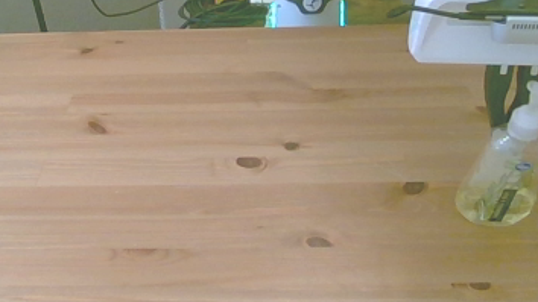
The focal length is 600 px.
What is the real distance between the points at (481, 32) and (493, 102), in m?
0.078
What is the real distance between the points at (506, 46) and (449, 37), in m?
0.051
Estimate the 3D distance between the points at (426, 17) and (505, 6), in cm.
6.9
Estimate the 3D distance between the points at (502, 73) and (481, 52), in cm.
3.4
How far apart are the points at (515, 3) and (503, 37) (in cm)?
3.2
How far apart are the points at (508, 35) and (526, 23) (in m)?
0.018
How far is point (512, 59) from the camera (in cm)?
55.2
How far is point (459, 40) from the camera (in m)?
0.550
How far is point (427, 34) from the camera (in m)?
0.552
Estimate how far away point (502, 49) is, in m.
0.547
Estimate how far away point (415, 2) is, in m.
0.560
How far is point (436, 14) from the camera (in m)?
0.543
